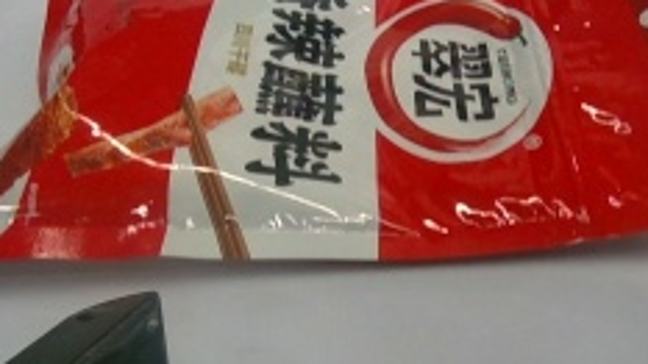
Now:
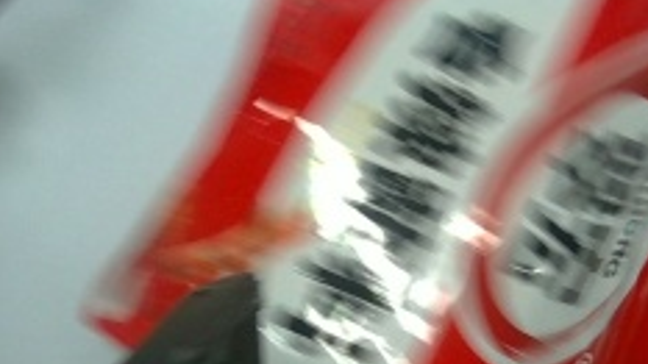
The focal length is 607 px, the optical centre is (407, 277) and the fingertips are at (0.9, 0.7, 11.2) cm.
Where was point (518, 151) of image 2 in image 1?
[383, 53]
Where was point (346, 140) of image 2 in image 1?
[239, 53]
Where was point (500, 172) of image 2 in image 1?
[376, 64]
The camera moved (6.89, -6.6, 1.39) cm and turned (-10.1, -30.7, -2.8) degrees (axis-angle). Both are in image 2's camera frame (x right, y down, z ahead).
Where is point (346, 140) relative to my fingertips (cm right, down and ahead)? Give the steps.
Match in image 1: (239, 53)
Lens distortion: small
Without the rotation = (239, 53) rotated by (10.1, 30.7, 2.8) degrees = (588, -82)
Parallax in x = 588 - 346 = 242 px
Pixels from centre = 588 - 407 = 181 px
Depth = (focal length · move right - pixels from centre · move ahead) / parallax = (607 · 6.89 - 181 · 1.39) / 242 = (4182.23 - 251.59) / 242 = 3930.64 / 242 = 16.2 cm
Right of the camera = (x - centre x) · depth / focal length = (346 - 407) · 16.2 / 607 = -1.6 cm
Down from the camera = (y - centre y) · depth / focal length = (140 - 277) · 16.2 / 607 = -3.7 cm
From the fingertips = (right, down, depth) - fingertips = (-1.6, -3.7, 16.2) - (0.9, 0.7, 11.2) = (-2.5, -4.4, 5.0) cm
Would closing now pinch that exact spot? no
